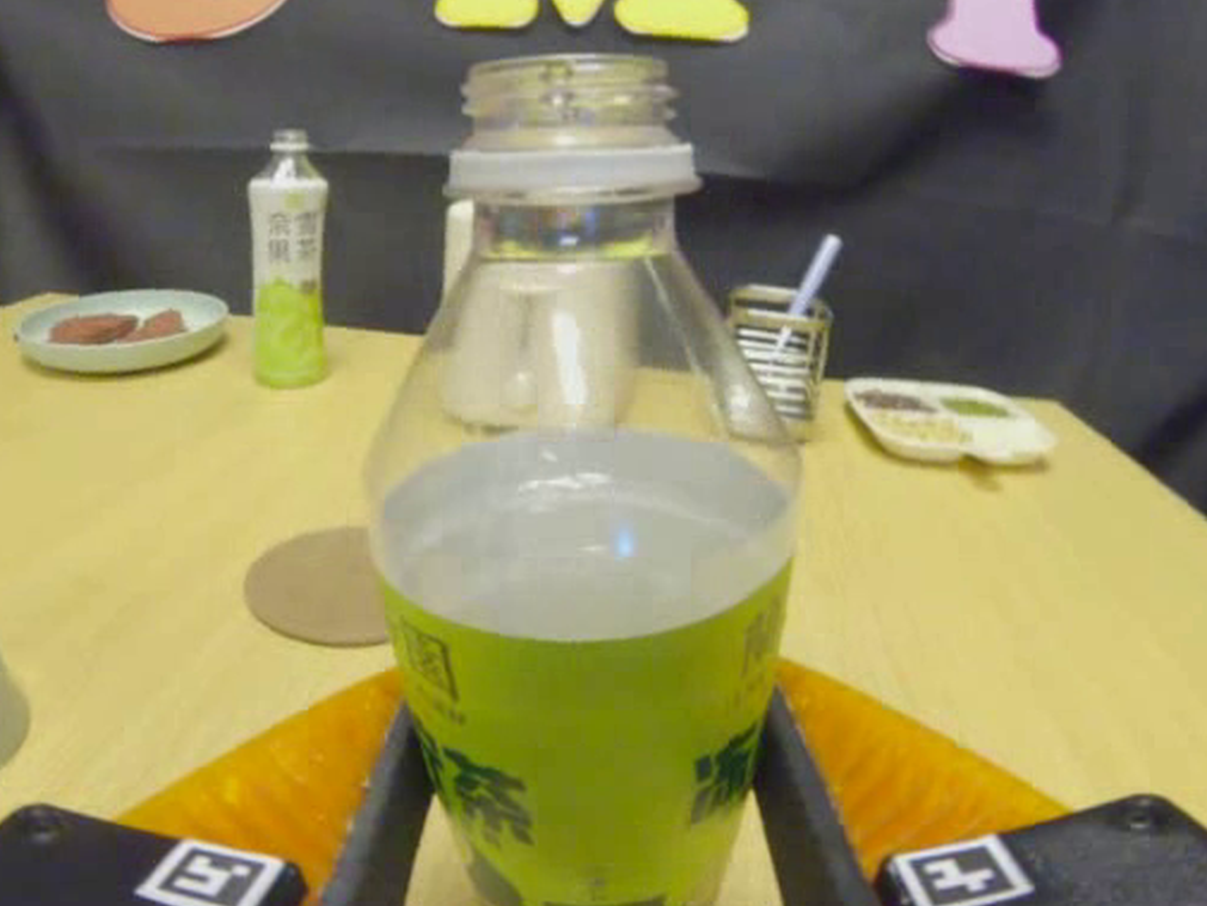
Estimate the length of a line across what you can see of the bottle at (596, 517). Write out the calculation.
Real size ≈ 5.6 cm
Opposite edges: (371, 517), (794, 517)
Apparent size = 794 - 371 = 423 px
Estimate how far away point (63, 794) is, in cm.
15.3
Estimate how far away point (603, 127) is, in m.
0.096
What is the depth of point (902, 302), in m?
0.760
